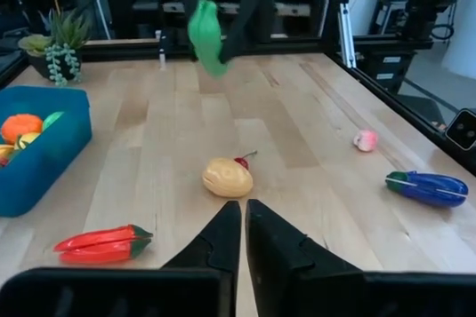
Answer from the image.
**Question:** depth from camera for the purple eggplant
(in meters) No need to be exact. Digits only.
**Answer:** 0.30

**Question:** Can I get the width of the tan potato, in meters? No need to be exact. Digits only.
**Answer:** 0.05

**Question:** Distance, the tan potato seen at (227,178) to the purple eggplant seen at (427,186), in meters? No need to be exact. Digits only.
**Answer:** 0.21

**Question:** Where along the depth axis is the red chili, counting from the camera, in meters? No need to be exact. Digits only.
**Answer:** 0.25

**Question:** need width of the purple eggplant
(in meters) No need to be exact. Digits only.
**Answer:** 0.03

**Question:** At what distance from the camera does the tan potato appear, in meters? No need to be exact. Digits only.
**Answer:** 0.31

